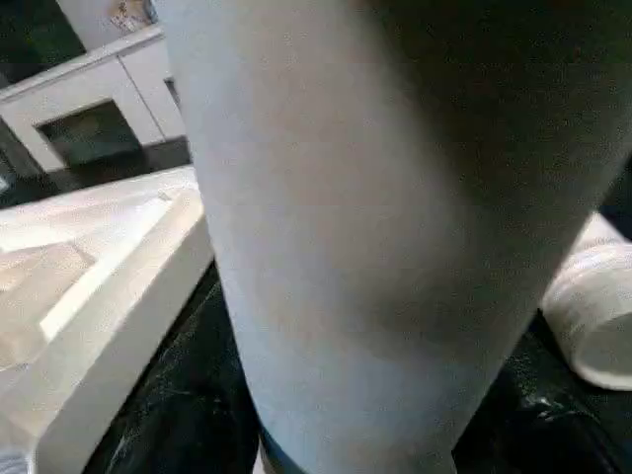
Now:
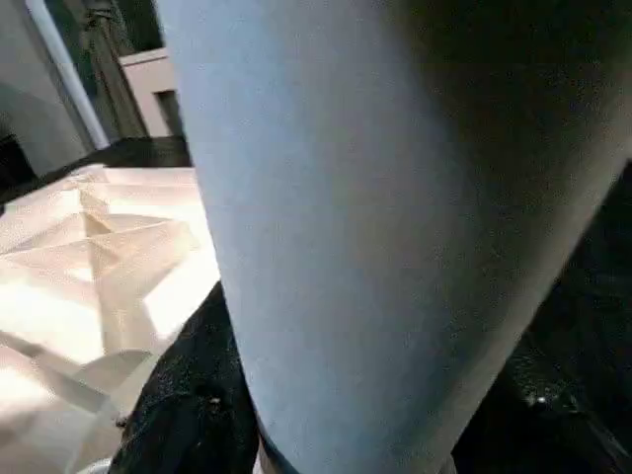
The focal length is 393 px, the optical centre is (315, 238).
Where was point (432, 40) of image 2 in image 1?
on the gripper
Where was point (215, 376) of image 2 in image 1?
on the gripper
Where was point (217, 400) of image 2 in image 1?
on the gripper
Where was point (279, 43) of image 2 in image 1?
out of view
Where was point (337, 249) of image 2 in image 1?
out of view
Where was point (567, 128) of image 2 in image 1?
on the gripper
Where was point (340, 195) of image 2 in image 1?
out of view
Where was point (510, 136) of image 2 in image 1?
on the gripper
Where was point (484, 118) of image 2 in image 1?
on the gripper
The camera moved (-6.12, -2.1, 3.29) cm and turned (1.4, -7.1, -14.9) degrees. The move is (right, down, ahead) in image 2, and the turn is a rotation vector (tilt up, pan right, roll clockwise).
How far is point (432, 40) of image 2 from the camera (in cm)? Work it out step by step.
In image 1: it moves with the camera, so can't triangulate
Depth ≈ 3.4 cm
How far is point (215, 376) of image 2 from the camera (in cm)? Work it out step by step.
In image 1: it moves with the camera, so can't triangulate
Depth ≈ 7.3 cm
